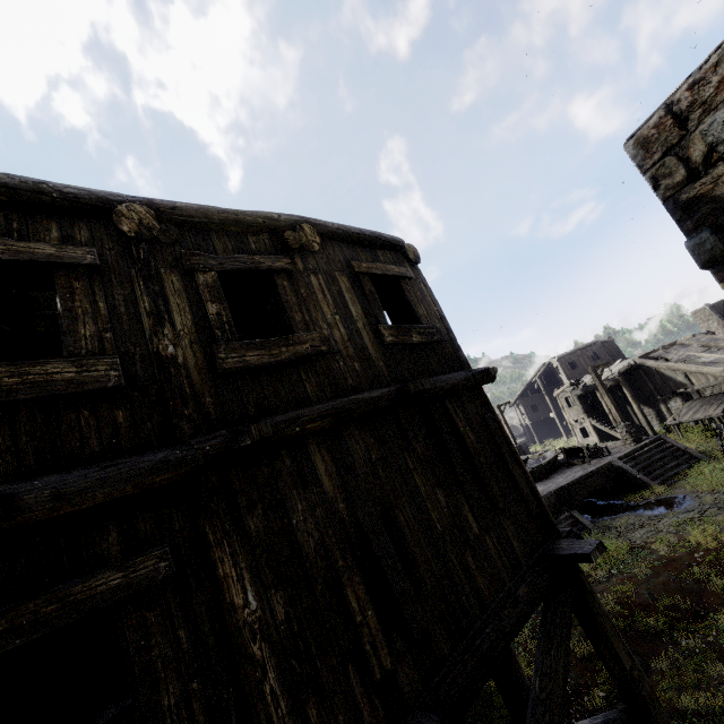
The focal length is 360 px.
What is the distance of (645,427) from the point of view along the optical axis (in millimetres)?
26047

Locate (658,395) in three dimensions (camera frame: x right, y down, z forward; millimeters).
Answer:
(21892, 2460, 26688)

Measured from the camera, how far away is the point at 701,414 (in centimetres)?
2200

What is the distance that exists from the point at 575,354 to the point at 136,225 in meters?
44.3

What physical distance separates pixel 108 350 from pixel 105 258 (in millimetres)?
1012

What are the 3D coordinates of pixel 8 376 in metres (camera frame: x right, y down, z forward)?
(-2.52, 0.10, 2.58)

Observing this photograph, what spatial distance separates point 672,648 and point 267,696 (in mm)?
10816

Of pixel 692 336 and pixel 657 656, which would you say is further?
pixel 692 336

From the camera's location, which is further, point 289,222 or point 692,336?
point 692,336

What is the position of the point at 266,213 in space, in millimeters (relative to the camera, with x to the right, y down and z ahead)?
(-1305, -2031, 4941)

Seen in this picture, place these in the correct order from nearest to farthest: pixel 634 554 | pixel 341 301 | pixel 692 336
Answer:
1. pixel 341 301
2. pixel 634 554
3. pixel 692 336

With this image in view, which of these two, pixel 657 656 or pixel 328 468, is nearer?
pixel 328 468

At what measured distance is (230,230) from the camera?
452cm

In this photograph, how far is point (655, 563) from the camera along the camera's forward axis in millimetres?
11242

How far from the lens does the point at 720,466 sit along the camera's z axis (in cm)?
1642

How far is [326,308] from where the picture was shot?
4.84 meters

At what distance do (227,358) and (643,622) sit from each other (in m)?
12.2

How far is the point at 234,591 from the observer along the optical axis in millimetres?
2750

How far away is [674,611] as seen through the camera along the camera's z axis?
958 centimetres

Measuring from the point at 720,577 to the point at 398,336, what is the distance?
12357 millimetres

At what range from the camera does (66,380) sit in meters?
2.76

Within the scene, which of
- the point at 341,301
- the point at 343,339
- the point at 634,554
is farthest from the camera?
the point at 634,554

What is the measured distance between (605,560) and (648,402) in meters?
20.6
